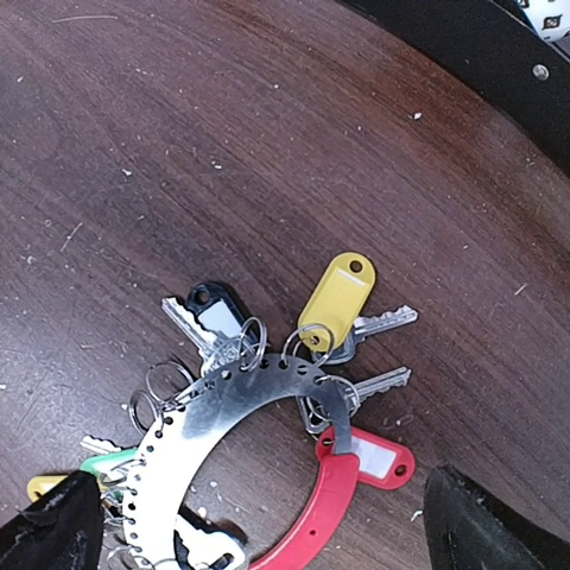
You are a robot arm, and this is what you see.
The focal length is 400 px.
Work out how far the gripper fingertips are from the yellow tag near (x=335, y=305). In cm, please.

10.1 cm

